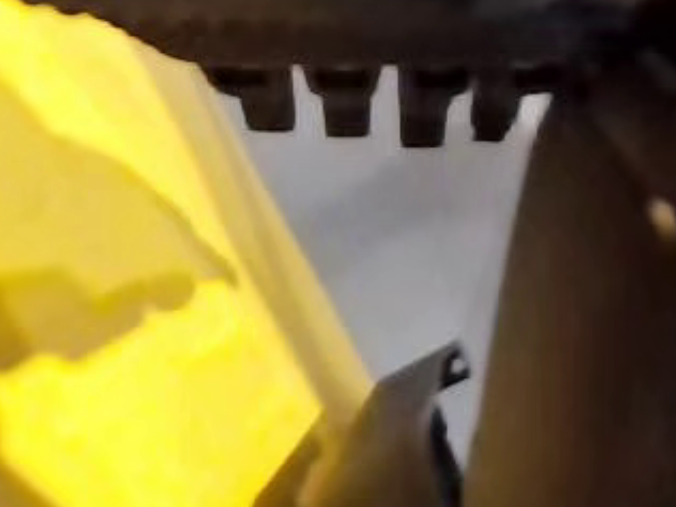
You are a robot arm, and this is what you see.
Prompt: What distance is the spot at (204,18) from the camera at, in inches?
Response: 2.3 inches

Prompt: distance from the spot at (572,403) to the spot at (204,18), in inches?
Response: 1.9 inches

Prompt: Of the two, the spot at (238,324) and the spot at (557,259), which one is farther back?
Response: the spot at (238,324)

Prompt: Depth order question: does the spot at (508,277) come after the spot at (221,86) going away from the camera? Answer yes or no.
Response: no

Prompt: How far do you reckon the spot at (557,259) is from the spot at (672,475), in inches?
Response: 0.8 inches

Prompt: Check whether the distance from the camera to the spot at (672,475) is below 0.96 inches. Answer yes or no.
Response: no

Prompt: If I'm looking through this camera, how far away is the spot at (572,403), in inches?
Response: 2.3 inches

